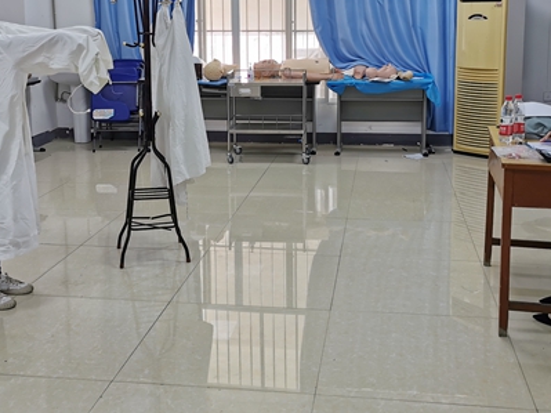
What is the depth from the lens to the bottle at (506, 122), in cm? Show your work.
Edges: (507, 96), (504, 143)
Real size across the view ≈ 23.0 cm
Size in the image = √((507 − 504)² + (143 − 96)²) = 47 px
Focal length ≈ 750 px
Depth = focal length × real size ÷ size in the image = 750 × 23.0 ÷ 47 = 367.0 cm
